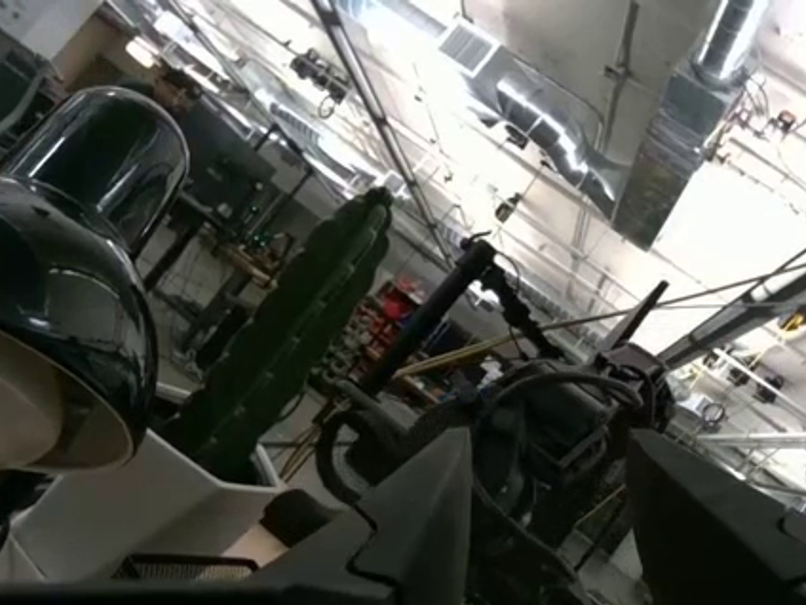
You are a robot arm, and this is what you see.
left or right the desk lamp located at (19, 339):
Left
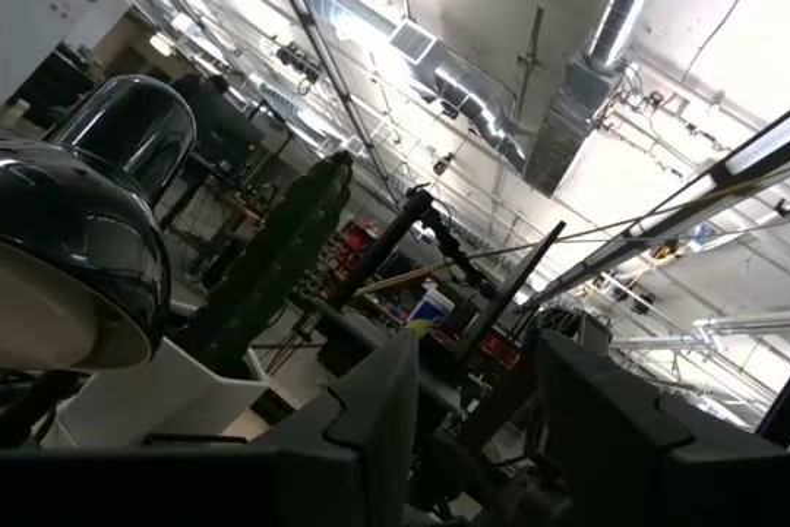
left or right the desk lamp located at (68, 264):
Left
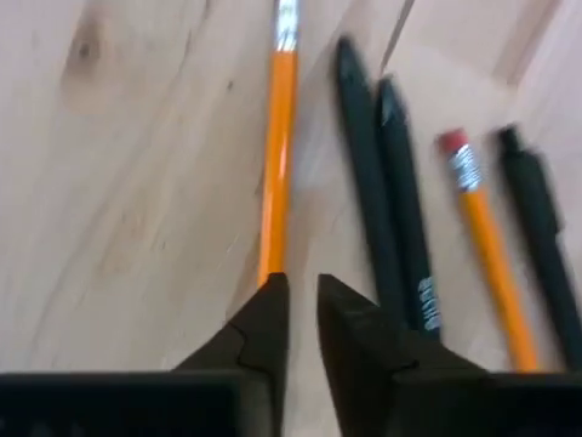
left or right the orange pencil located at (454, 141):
Right
